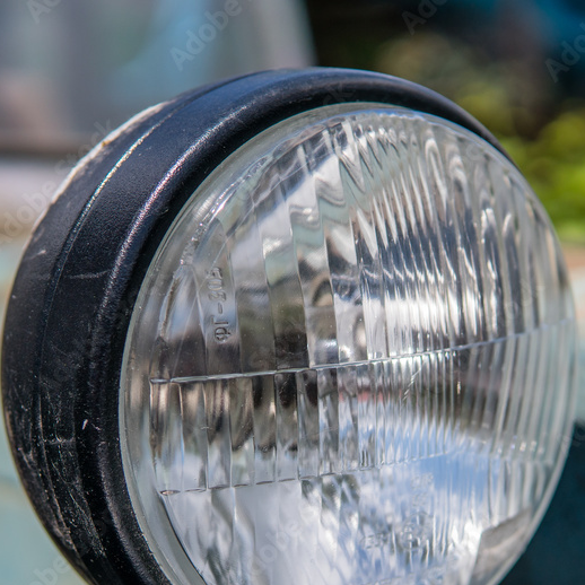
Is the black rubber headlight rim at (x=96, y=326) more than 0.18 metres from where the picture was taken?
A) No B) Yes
B
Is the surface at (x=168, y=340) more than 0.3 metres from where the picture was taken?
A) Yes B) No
A
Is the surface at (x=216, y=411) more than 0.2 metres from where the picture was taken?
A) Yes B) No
A
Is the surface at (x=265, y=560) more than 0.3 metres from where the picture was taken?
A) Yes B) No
A
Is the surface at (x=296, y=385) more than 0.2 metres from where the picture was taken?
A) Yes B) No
A
